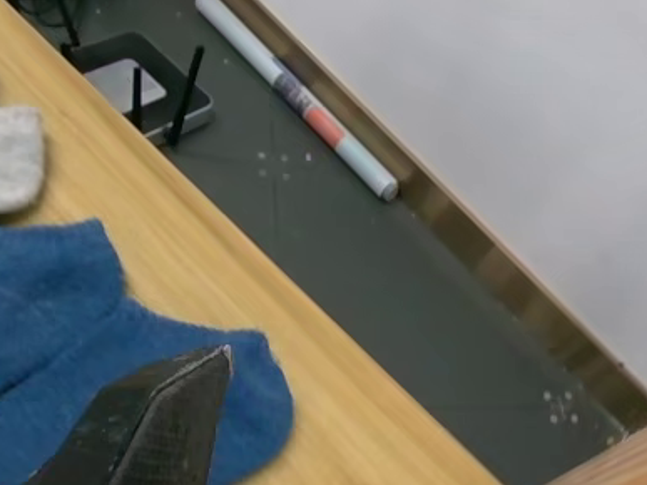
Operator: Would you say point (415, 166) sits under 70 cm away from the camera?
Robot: no
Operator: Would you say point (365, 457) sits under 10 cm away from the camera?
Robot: no
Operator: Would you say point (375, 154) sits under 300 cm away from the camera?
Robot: yes
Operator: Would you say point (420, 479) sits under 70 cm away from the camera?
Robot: yes
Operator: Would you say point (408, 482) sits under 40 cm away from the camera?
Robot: yes
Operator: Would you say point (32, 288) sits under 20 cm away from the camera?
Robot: no
